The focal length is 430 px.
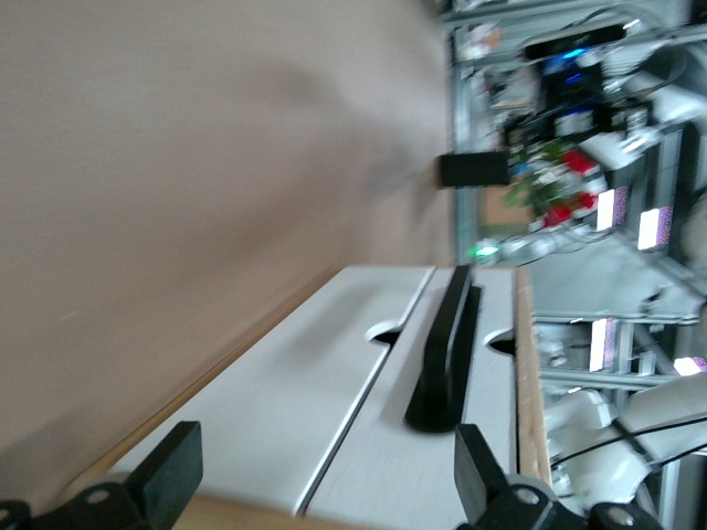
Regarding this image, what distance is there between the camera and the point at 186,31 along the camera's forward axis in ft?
0.87

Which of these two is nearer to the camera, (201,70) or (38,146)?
(38,146)

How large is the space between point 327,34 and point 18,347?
1.419 ft

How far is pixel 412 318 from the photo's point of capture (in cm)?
33.2

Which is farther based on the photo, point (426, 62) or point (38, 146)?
point (426, 62)

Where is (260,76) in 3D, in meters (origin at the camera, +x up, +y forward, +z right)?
(0.157, 0.346, -0.079)

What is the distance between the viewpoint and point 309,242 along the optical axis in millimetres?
435

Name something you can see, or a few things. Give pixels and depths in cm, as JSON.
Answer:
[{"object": "handle", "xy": [442, 353], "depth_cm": 21.9}]

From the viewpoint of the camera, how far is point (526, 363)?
0.824 feet

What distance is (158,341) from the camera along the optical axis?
0.802ft

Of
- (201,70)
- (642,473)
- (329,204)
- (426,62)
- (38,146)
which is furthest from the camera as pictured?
(426,62)

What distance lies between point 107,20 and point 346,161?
13.28 inches

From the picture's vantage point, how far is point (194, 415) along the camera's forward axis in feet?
0.80

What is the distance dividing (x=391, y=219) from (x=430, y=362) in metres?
0.54

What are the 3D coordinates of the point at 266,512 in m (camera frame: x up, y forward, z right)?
(-0.100, 0.174, -0.037)

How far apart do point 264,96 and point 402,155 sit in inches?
19.61

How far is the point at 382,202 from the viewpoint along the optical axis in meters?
0.69

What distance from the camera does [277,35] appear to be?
371 mm
